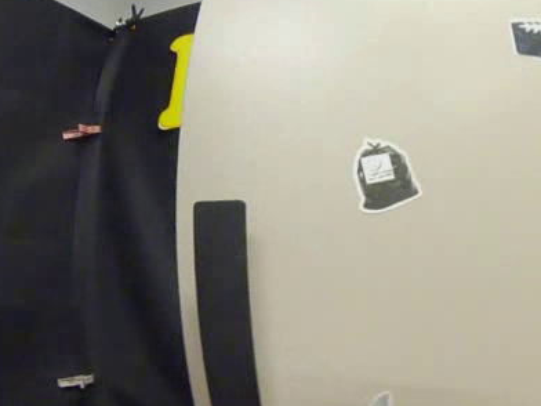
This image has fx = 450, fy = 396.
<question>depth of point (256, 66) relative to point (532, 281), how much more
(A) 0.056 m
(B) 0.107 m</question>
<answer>(A) 0.056 m</answer>
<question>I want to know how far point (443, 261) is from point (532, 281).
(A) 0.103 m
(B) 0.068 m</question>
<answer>(B) 0.068 m</answer>
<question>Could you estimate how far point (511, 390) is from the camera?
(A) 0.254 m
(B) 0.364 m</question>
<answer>(A) 0.254 m</answer>
